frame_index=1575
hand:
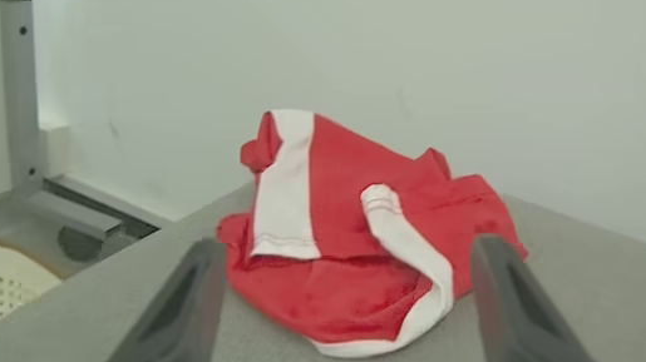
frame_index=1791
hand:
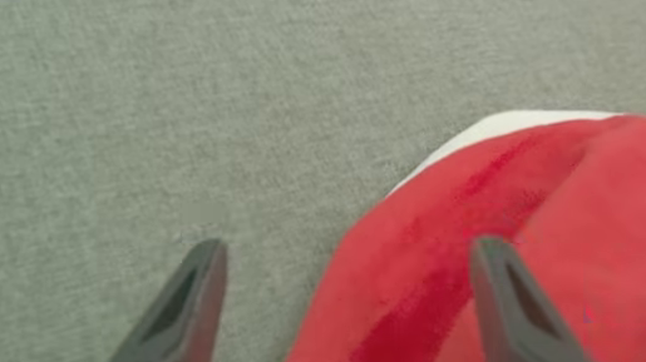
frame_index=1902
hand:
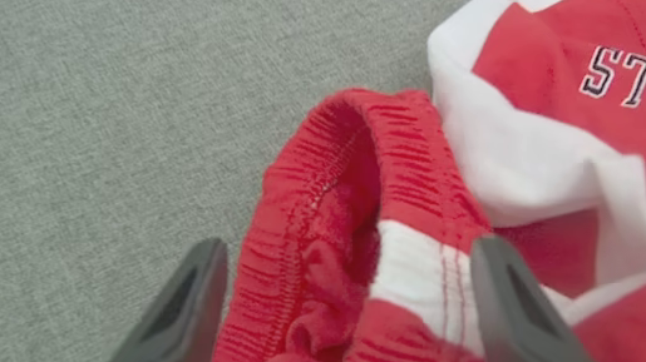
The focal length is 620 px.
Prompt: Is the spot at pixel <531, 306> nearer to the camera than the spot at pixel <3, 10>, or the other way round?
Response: spot at pixel <531, 306>

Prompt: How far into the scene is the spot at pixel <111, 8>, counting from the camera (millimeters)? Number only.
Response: 228

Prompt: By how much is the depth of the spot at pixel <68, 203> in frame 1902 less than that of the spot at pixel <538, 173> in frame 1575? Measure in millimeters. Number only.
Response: 529

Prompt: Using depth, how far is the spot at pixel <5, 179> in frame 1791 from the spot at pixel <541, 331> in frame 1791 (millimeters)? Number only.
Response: 124

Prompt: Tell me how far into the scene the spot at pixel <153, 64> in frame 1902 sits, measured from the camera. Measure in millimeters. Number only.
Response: 212

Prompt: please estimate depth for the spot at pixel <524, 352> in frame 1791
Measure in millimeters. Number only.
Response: 79

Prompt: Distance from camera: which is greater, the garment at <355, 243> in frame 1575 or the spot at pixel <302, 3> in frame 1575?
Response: spot at pixel <302, 3> in frame 1575

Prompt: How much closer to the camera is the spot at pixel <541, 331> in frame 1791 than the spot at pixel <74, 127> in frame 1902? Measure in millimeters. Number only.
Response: 113

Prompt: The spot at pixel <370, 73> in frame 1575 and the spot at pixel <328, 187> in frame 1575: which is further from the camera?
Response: spot at pixel <370, 73> in frame 1575

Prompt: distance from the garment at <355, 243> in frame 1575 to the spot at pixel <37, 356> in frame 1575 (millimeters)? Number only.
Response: 194

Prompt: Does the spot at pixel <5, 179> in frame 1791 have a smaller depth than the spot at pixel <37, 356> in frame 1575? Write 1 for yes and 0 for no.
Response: 1

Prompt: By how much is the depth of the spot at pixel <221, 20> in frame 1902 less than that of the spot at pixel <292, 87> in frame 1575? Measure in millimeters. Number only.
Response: 601

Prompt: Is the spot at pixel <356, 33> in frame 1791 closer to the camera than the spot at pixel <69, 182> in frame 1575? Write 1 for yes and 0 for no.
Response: 1

